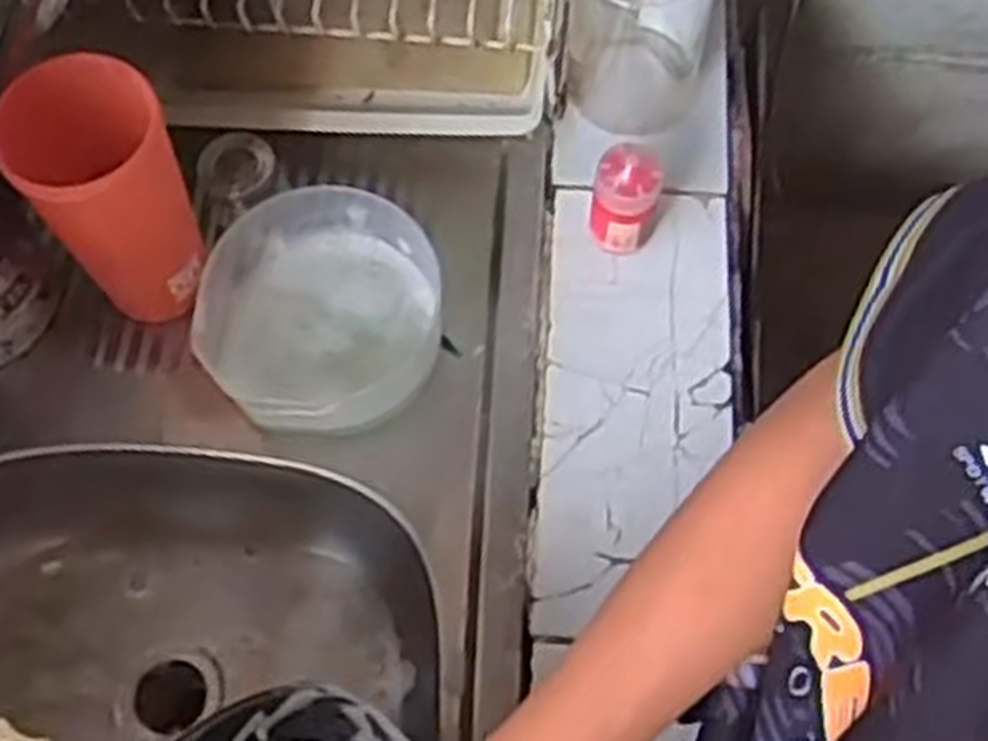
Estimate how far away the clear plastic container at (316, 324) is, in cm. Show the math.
Edge pixels: (190, 324), (442, 326)
Real size ~ 15.8 cm
Apparent size = sqrt((442 - 190)**2 + (326 - 324)**2) = 252 px
Focal length ~ 1180 px
Distance = focal length * real size / apparent size = 1180 * 15.8 / 252 = 74.0 cm
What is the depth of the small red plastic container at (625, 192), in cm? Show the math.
Edge pixels: (637, 146), (612, 254)
Real size ~ 7.1 cm
Apparent size = sqrt((637 - 612)**2 + (254 - 146)**2) = 111 px
Distance = focal length * real size / apparent size = 1180 * 7.1 / 111 = 75.5 cm
